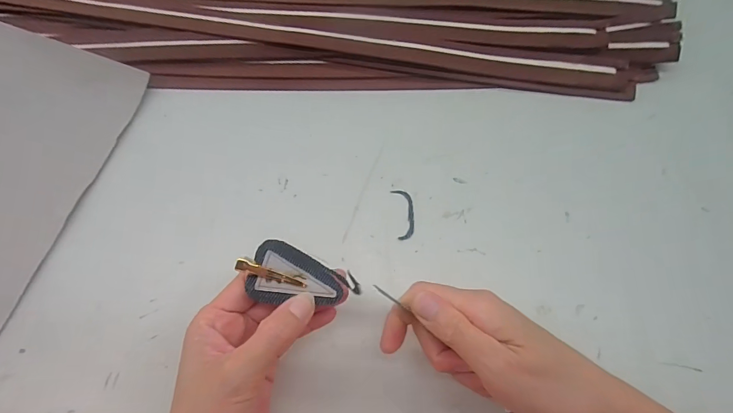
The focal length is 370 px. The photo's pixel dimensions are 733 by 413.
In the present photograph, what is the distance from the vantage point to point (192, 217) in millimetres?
320

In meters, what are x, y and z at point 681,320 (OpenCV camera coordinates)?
(0.250, 0.090, 0.296)

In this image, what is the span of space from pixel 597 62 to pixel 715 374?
27.6 centimetres

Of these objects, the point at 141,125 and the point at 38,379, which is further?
the point at 141,125

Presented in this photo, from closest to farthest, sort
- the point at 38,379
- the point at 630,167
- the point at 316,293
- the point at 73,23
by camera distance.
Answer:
1. the point at 316,293
2. the point at 38,379
3. the point at 630,167
4. the point at 73,23

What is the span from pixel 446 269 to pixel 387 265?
0.048 metres

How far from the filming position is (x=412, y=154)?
339mm

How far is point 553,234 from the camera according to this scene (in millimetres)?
314

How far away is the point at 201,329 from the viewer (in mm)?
225

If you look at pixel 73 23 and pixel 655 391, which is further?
pixel 73 23

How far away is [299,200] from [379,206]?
0.070m

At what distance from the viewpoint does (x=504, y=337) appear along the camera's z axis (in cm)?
21.1

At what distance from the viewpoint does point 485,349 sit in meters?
0.206

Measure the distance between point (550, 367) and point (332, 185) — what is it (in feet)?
0.692

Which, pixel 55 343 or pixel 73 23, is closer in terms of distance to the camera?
pixel 55 343

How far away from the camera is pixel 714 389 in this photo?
28.0 centimetres

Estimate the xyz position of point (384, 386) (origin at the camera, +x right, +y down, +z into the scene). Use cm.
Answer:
(1.3, 13.3, 27.4)

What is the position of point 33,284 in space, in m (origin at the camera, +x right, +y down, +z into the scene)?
(-0.264, 0.062, 0.295)

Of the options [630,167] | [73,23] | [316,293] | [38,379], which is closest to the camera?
[316,293]

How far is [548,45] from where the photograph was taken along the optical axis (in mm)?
361

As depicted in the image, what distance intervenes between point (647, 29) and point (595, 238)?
0.701ft

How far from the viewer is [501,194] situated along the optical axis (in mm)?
326

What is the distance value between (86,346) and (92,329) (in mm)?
13
